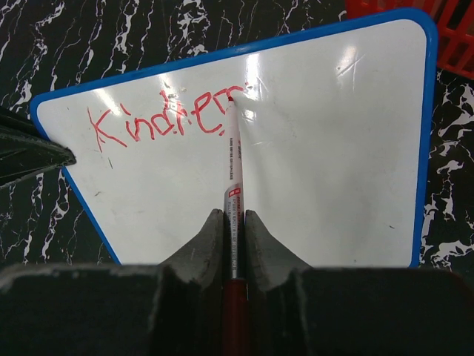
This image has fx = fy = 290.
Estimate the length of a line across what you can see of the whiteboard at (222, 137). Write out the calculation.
Physical span ≈ 29.9 cm
Edges: (47, 137), (428, 137)
Span in pixels = 428 - 47 = 381 px
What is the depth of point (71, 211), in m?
0.397
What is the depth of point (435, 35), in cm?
16.4
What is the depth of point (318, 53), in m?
0.177
